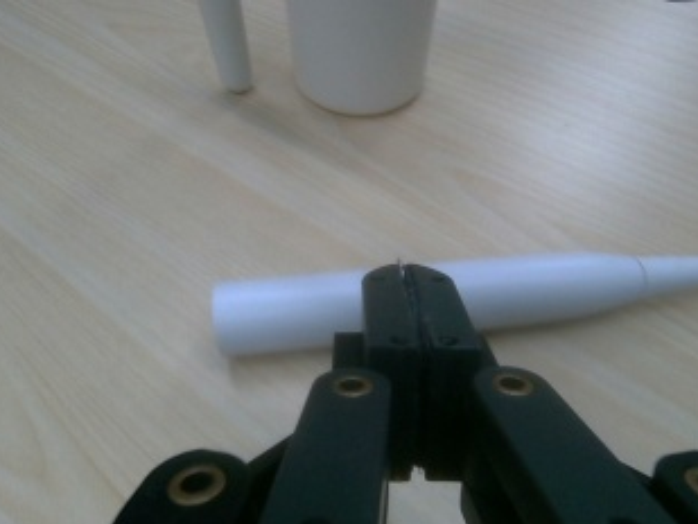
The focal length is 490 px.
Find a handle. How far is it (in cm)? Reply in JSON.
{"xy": [224, 28], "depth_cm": 23.2}
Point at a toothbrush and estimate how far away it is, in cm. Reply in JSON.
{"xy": [278, 315], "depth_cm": 16.2}
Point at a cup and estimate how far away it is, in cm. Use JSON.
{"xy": [358, 39], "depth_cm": 21.5}
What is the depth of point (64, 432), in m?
0.16
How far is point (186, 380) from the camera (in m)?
0.17
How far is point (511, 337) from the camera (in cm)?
18.1
